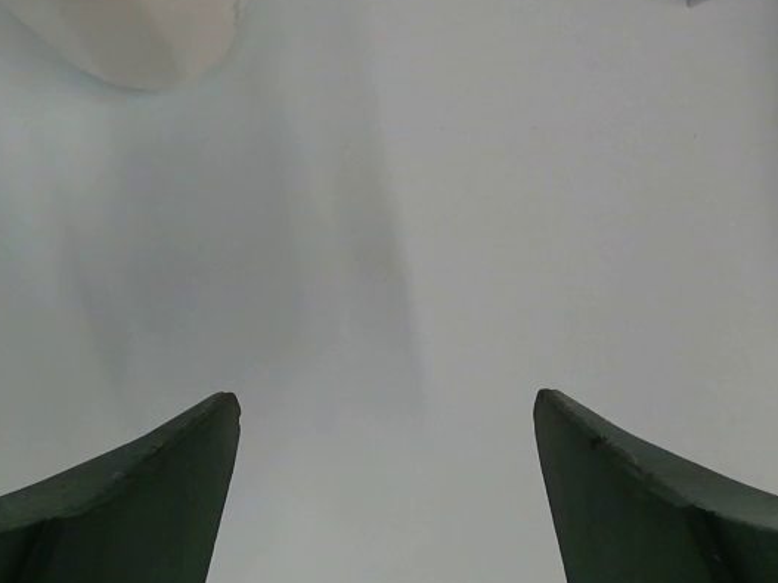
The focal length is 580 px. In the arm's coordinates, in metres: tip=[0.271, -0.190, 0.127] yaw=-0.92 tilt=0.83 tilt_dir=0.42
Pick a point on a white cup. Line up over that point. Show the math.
White cup: pixel (142, 33)
Going straight down, the gripper lands at: (327, 356)
Offset right in the image ≈ -0.062 m
Offset up in the image ≈ 0.104 m
Image right, in the arm's axes = (cos(yaw), sin(yaw)) = (cos(-0.92), sin(-0.92)) = (0.606, -0.796)
Image up, in the arm's axes = (-sin(yaw), cos(yaw)) = (0.796, 0.606)
Move = offset right × image right + offset up × image up = -0.062 × (0.606, -0.796) + 0.104 × (0.796, 0.606) = (0.045, 0.112) m
Target = tip + move = (0.271, -0.190) + (0.045, 0.112) = (0.316, -0.078) m
Distance to move = √(0.045² + 0.112²) = 0.121 m
Lined up before moving (within 0.02 m)? 0.121 ≥ 0.02, so no
